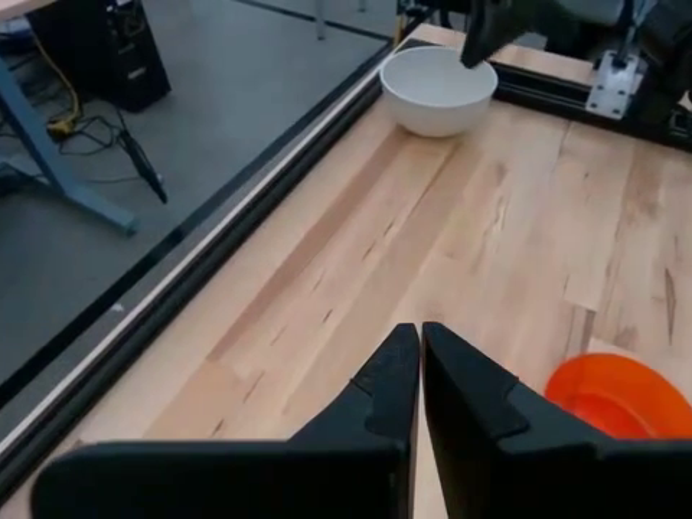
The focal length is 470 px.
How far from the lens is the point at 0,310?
5.427 feet

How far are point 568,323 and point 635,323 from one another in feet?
0.215

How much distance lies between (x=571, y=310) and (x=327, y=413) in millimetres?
442

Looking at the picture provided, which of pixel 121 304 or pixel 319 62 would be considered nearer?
pixel 121 304

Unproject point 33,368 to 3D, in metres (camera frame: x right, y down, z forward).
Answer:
(-0.969, 0.340, 1.509)

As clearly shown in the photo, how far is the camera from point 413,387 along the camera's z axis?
2.80 inches

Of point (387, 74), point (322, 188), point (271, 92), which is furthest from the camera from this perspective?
point (271, 92)

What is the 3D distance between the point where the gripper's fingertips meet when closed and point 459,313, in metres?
0.352

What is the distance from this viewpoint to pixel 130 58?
2.254 metres

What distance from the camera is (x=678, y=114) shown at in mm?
613

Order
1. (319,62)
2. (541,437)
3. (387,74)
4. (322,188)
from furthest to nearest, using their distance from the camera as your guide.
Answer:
(319,62) > (387,74) > (322,188) > (541,437)

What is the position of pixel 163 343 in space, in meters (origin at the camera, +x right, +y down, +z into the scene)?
(-0.166, 0.077, 0.439)

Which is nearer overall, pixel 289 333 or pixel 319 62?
pixel 289 333

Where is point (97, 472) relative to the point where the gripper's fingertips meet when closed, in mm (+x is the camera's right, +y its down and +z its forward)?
(-36, -5, -73)

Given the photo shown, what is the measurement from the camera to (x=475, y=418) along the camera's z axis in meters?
0.064

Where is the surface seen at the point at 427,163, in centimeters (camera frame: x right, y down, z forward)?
(10.5, -12.2, 59.2)

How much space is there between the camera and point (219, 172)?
208.2 cm

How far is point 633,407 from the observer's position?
368mm

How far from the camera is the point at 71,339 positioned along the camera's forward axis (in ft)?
5.146

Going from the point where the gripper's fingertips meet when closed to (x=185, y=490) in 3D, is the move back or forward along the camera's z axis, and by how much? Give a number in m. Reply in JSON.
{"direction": "back", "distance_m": 0.073}

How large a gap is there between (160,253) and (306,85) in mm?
1263

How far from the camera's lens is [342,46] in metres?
2.814

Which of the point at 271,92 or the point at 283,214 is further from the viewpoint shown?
the point at 271,92

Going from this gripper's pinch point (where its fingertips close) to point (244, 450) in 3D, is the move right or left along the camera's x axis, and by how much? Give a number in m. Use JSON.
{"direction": "left", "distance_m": 0.025}

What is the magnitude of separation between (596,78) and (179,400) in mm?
698

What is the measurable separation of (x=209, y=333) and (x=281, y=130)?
1962 millimetres

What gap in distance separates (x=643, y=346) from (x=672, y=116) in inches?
14.59
